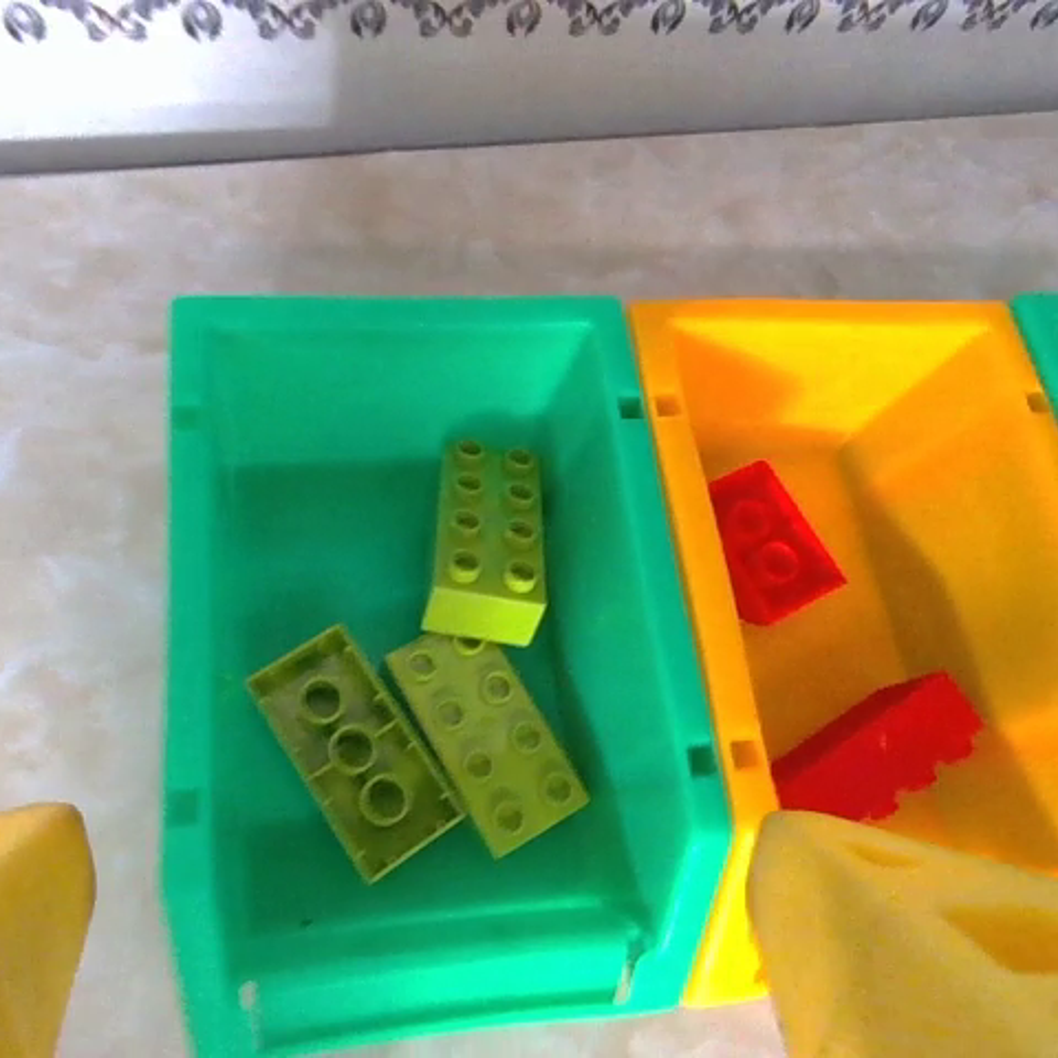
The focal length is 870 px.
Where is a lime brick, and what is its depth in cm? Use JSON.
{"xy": [503, 759], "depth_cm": 24.2}
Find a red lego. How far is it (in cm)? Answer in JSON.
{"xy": [783, 567], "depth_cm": 27.4}
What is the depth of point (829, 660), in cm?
28.6
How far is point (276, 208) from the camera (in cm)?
33.1
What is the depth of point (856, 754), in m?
0.243
